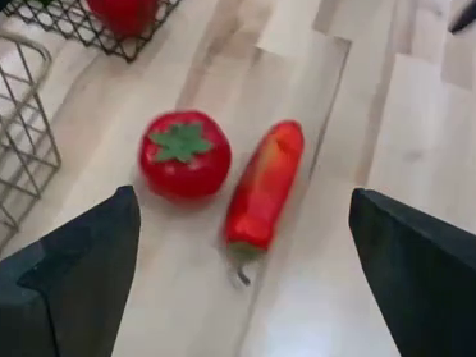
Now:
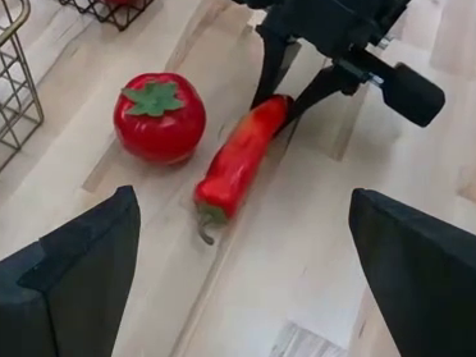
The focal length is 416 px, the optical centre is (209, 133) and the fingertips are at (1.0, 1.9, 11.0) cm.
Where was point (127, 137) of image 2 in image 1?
[153, 180]
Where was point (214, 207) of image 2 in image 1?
[246, 245]
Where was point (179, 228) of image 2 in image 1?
[214, 270]
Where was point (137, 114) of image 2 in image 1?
[166, 159]
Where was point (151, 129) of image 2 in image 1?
[180, 172]
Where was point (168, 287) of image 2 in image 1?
[209, 332]
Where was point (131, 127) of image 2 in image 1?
[158, 170]
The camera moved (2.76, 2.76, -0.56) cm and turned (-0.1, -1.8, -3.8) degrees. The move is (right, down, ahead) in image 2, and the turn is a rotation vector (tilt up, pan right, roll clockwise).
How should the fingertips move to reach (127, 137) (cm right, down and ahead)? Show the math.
Match in image 1: (153, 180)
Lens distortion: small
With the camera's turn undone = (153, 180) rotated by (0.1, 1.8, 3.8) degrees = (163, 176)
Disparity in y = 176 − 137 = 39 px
Pixels from centre = 176 − 133 = 43 px
Depth = (focal length × move down − pixels from centre × move ahead) / disparity = (416 × 2.76 − 43 × (-0.56)) / 39 = (1148.16 − (-24.08)) / 39 = 1172.24 / 39 = 30.1 cm
Right of the camera = (x − centre x) × depth / focal length = (127 − 209) × 30.1 / 416 = -5.9 cm
Down from the camera = (y − centre y) × depth / focal length = (137 − 133) × 30.1 / 416 = 0.3 cm
Offset = (right, down, depth) − fingertips = (-5.9, 0.3, 30.1) − (1.0, 1.9, 11.0) = (-6.9, -1.6, 19.1) cm
If I closed now, would that point be between the fingertips? no
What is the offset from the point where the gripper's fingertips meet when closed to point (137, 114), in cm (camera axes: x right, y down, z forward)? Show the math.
Match in image 1: (166, 159)
Lens distortion: small
With the camera's turn undone = (166, 159) rotated by (0.1, 1.8, 3.8) degrees = (178, 156)
Disparity in y = 156 − 114 = 42 px
Pixels from centre = 156 − 133 = 23 px
Depth = (focal length × move down − pixels from centre × move ahead) / disparity = (416 × 2.76 − 23 × (-0.56)) / 42 = (1148.16 − (-12.88)) / 42 = 1161.04 / 42 = 27.6 cm
Right of the camera = (x − centre x) × depth / focal length = (137 − 209) × 27.6 / 416 = -4.8 cm
Down from the camera = (y − centre y) × depth / focal length = (114 − 133) × 27.6 / 416 = -1.3 cm
Offset = (right, down, depth) − fingertips = (-4.8, -1.3, 27.6) − (1.0, 1.9, 11.0) = (-5.8, -3.2, 16.6) cm
If I closed now, would that point be between the fingertips? no
